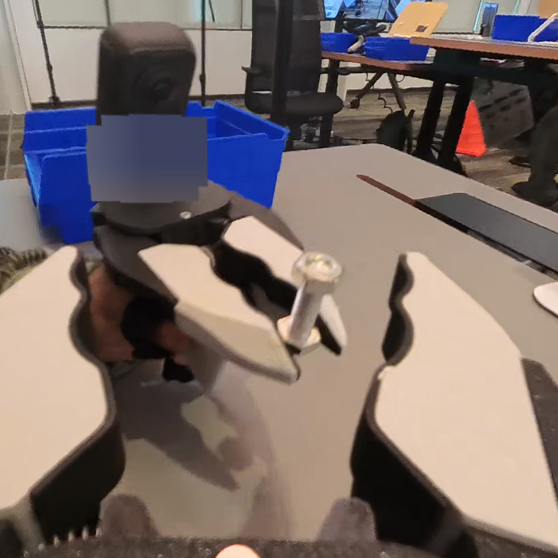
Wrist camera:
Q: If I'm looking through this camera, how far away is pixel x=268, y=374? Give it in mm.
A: approximately 169 millimeters
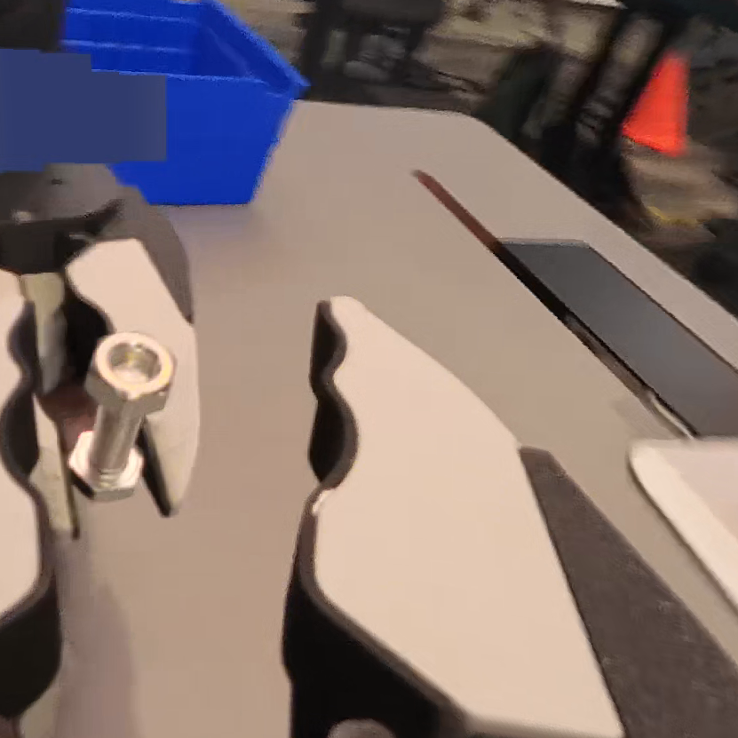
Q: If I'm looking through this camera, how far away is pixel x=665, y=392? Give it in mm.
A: approximately 547 millimeters
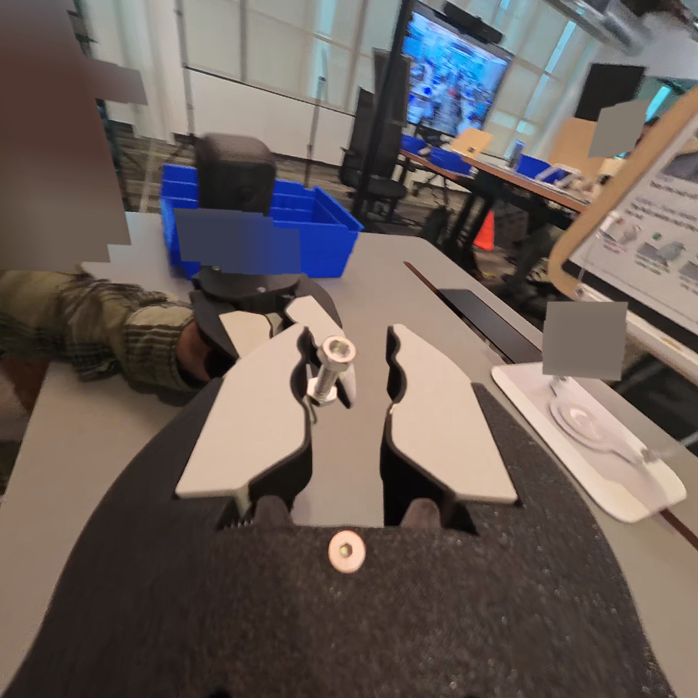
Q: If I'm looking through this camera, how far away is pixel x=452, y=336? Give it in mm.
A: approximately 508 millimeters
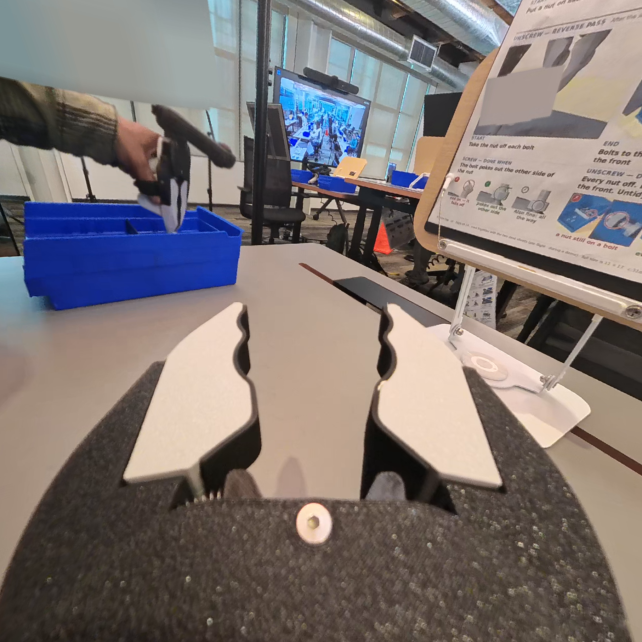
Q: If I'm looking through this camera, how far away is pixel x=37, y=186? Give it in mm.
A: approximately 3293 millimeters
